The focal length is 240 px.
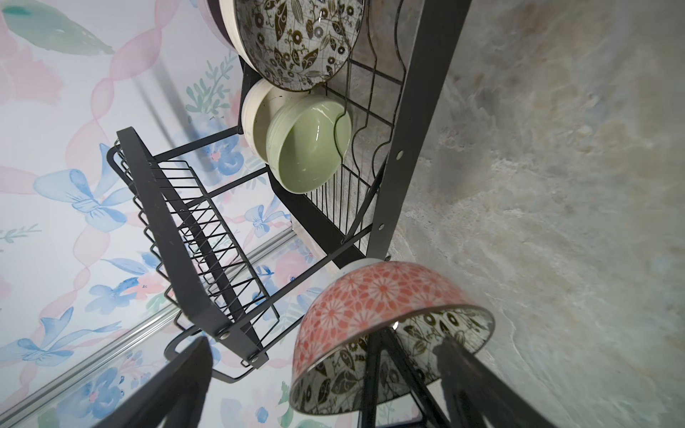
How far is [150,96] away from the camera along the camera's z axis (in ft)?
1.249

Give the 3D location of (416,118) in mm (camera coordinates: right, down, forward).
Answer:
(69, -70, 186)

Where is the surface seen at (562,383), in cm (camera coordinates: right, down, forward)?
(24.4, 16.4, 24.9)

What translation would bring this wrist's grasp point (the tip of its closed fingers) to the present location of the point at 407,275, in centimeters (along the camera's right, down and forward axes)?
(4.0, -2.2, 2.6)

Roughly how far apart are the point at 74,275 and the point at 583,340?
78.0 centimetres

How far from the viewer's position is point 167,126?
42.1 centimetres

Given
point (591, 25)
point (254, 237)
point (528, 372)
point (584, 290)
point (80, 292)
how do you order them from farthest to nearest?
point (254, 237)
point (80, 292)
point (528, 372)
point (584, 290)
point (591, 25)

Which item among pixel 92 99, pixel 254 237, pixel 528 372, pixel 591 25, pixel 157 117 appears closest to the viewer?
pixel 591 25

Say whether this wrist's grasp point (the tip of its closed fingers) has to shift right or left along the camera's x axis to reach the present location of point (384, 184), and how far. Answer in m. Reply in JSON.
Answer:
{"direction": "right", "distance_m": 0.051}

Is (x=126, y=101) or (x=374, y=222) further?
(x=126, y=101)

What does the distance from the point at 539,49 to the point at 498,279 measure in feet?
0.647

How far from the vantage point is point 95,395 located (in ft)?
1.947

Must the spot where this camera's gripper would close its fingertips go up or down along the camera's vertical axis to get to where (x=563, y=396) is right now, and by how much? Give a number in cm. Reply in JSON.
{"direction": "down", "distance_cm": 13.0}

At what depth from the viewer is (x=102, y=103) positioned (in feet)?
1.153

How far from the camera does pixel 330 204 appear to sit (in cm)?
51.1

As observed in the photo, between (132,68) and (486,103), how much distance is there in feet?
1.486

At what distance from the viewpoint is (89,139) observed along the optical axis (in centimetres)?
36.7

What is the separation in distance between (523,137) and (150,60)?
1.548ft

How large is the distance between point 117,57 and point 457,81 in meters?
0.432

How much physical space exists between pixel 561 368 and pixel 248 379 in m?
0.636

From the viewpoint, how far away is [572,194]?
6.78 inches

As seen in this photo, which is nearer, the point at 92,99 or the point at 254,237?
the point at 92,99

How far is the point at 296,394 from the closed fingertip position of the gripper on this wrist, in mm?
65

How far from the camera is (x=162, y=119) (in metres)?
0.409

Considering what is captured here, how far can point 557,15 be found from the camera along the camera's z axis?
0.141 meters

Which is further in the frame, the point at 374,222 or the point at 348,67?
the point at 348,67

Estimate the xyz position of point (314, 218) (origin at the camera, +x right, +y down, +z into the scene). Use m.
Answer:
(-0.027, 0.007, 0.478)
